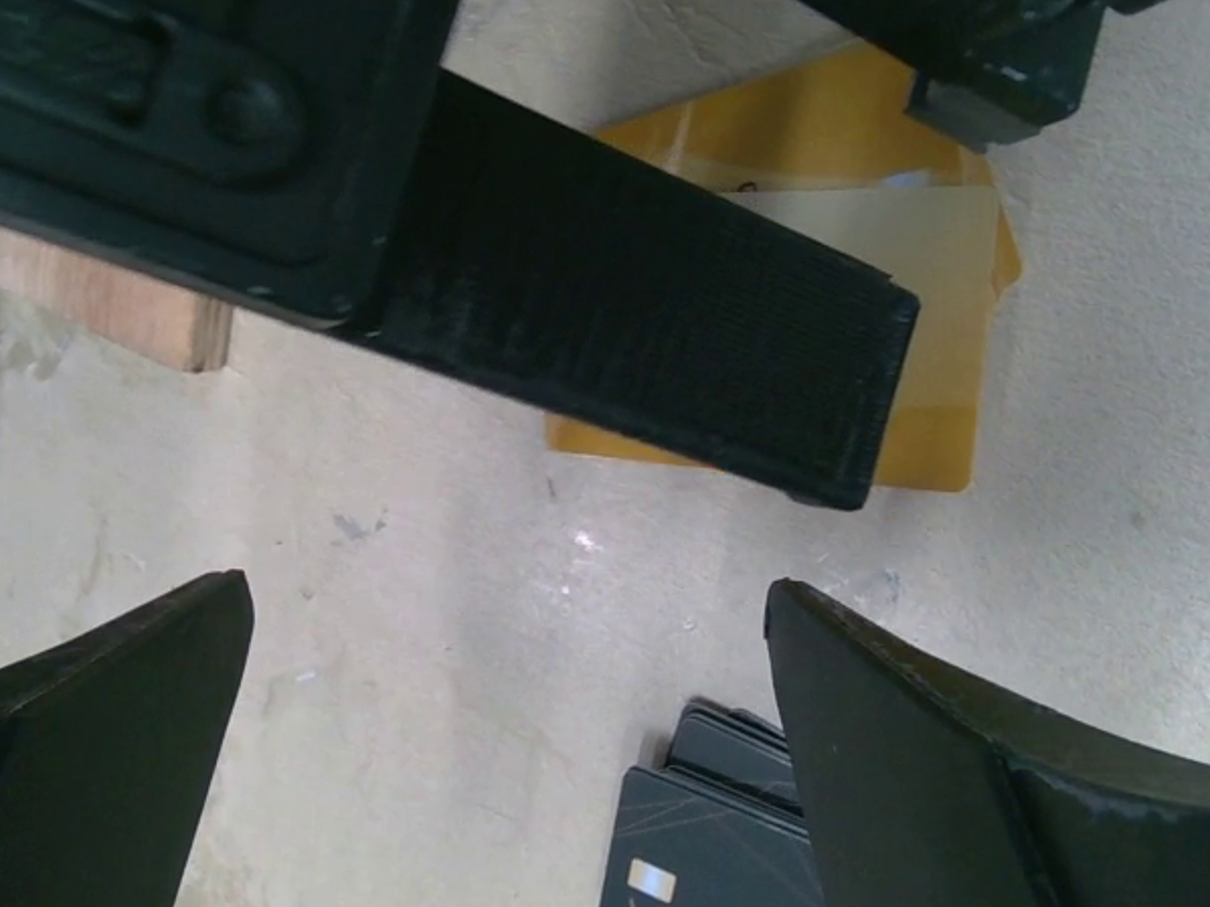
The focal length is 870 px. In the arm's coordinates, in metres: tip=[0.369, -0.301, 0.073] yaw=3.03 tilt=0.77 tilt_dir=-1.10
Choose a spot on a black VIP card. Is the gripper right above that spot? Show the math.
Black VIP card: pixel (713, 873)
Spot straight below the gripper: (634, 513)
Gap right in the picture ≈ 0.024 m
Gap up in the picture ≈ -0.082 m
Picture right, in the arm's axes = (cos(yaw), sin(yaw)) = (cos(3.03), sin(3.03)) = (-0.994, 0.111)
Picture up, in the arm's axes = (-sin(yaw), cos(yaw)) = (-0.111, -0.994)
Move = gap right · picture right + gap up · picture up = 0.024 · (-0.994, 0.111) + (-0.082) · (-0.111, -0.994) = (-0.015, 0.084) m
Goal = tip + move = (0.369, -0.301) + (-0.015, 0.084) = (0.354, -0.217) m
Distance to move = √((-0.015)² + 0.084²) = 0.085 m
Lined up (within 0.02 m)? 0.085 ≥ 0.02, so no
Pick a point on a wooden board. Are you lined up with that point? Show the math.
Wooden board: pixel (148, 314)
Spot straight below the gripper: (634, 513)
Gap right in the picture ≈ -0.132 m
Gap up in the picture ≈ 0.042 m
Picture right, in the arm's axes = (cos(yaw), sin(yaw)) = (cos(3.03), sin(3.03)) = (-0.994, 0.111)
Picture up, in the arm's axes = (-sin(yaw), cos(yaw)) = (-0.111, -0.994)
Move = gap right · picture right + gap up · picture up = -0.132 · (-0.994, 0.111) + 0.042 · (-0.111, -0.994) = (0.127, -0.056) m
Goal = tip + move = (0.369, -0.301) + (0.127, -0.056) = (0.496, -0.357) m
Distance to move = √(0.127² + (-0.056)²) = 0.139 m
Lined up (within 0.02 m)? 0.139 ≥ 0.02, so no
